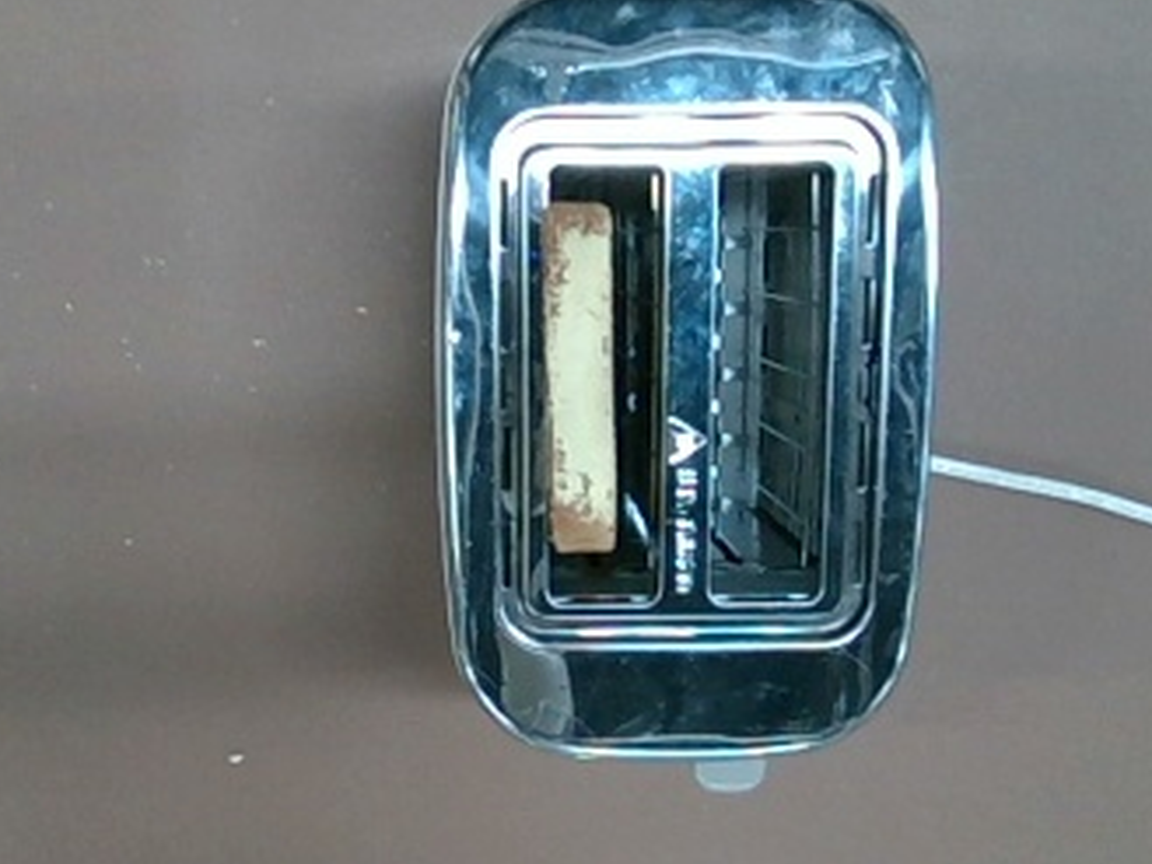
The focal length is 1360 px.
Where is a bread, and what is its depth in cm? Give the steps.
Location: (568, 407)
Edges: (579, 204), (579, 554)
Size in the image = 554 - 204 = 350 px
Real size ~ 11.0 cm
Depth = focal length * real size / size in the image = 1360 * 11.0 / 350 = 42.7 cm
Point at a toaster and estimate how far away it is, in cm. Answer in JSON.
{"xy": [691, 459], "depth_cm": 43.0}
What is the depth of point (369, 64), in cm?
58.3
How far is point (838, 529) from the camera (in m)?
0.438
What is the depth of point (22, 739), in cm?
63.6
